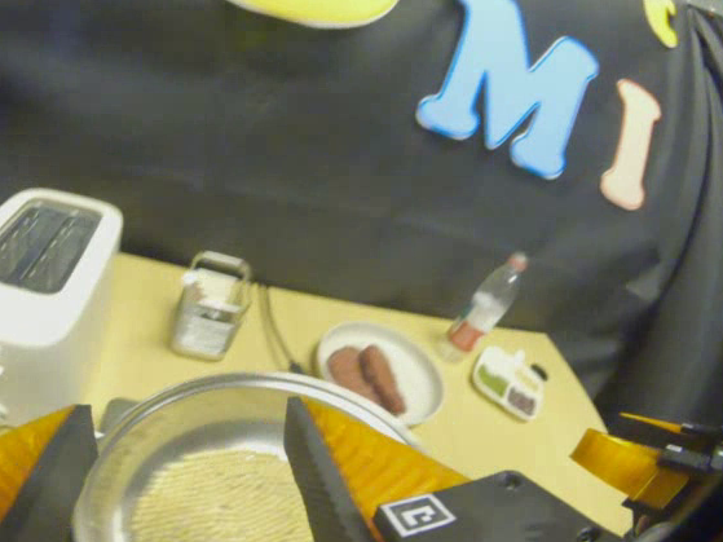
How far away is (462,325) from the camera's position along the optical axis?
28.41 inches

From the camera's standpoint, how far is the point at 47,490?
0.069 meters

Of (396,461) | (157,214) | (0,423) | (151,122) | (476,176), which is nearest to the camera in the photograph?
(396,461)

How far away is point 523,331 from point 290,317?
25.42 inches

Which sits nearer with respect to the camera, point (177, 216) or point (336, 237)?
point (177, 216)

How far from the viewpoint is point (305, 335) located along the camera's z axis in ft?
2.035

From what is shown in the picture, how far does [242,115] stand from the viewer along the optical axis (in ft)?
1.651

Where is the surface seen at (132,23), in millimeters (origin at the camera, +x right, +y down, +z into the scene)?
(-247, -350, 365)

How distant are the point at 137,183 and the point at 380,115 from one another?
0.375 m

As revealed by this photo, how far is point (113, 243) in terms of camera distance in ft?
1.102

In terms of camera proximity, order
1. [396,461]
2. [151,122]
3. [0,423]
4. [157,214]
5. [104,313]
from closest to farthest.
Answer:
[396,461], [0,423], [104,313], [151,122], [157,214]

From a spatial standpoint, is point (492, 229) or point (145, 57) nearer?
point (145, 57)

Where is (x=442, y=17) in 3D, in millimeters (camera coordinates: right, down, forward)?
(166, -394, 500)

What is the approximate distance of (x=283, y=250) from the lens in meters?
0.666

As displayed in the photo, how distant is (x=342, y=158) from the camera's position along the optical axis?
1.963 feet

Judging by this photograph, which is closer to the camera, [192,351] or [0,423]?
[0,423]

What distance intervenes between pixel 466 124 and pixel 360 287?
370 millimetres

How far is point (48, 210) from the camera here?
0.327m

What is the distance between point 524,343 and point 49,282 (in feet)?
3.107

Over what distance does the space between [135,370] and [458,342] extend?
534mm

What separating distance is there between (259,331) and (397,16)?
54.4 centimetres

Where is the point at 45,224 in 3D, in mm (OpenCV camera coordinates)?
(-295, -47, 306)

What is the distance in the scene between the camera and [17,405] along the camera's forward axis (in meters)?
0.237
